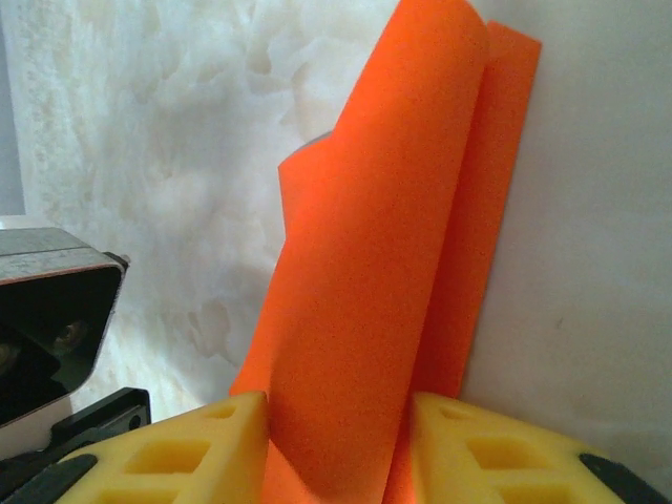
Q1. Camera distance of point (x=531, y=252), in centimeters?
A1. 7.8 cm

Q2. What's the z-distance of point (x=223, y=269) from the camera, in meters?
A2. 0.166 m

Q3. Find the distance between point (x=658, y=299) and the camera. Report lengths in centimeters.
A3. 6.4 cm

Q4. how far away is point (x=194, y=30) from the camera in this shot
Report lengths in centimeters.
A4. 16.3 cm

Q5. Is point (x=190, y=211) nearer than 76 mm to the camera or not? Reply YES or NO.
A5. NO

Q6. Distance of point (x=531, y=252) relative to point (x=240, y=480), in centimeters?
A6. 6.7 cm

